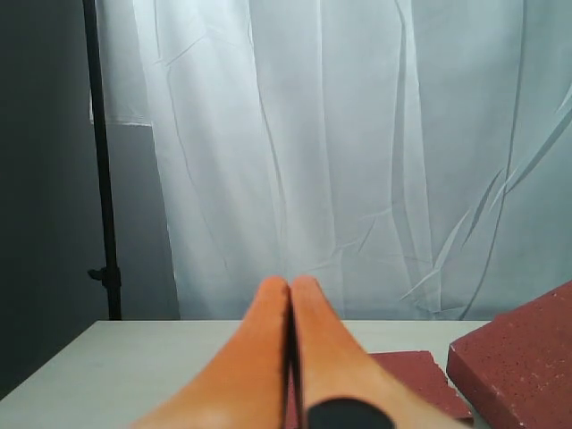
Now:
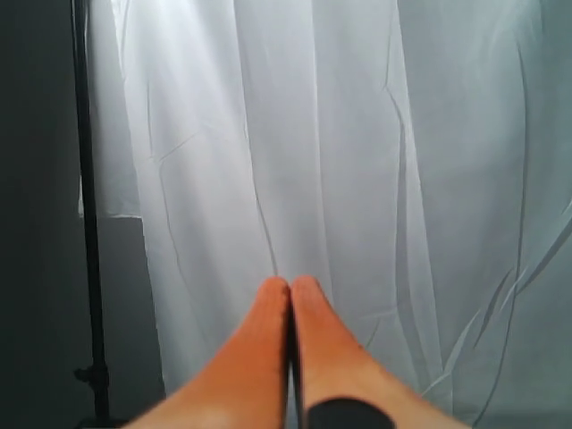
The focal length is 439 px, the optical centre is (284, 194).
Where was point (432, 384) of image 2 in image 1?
[423, 278]
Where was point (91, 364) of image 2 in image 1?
[104, 265]
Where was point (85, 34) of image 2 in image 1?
out of view
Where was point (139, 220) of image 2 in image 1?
[149, 127]
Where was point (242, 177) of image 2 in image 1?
[246, 81]
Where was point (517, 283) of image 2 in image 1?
[507, 182]
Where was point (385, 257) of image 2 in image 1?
[382, 159]
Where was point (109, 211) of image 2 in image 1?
[119, 118]
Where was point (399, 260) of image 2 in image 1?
[395, 162]
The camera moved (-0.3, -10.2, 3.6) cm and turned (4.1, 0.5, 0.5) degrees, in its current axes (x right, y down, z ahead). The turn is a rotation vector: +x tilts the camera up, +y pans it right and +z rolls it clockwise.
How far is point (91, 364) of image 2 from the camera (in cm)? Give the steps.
Same point in image 1: (104, 265)
Lens distortion: small
Without the rotation = (104, 265) rotated by (-4.1, -0.5, -0.5) degrees = (98, 300)
Shift in y = 300 - 364 = -64 px
Pixels from centre = 300 - 194 = 106 px
Depth = (focal length × move down - pixels from centre × move ahead) / shift = (439 × (-10.2) - 106 × 3.6) / (-64) = (-4477.8 - 381.6) / (-64) = -4859.4 / (-64) = 75.9 cm
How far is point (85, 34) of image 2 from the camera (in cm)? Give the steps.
Same point in image 1: out of view, so can't triangulate
Depth ≈ 67.3 cm
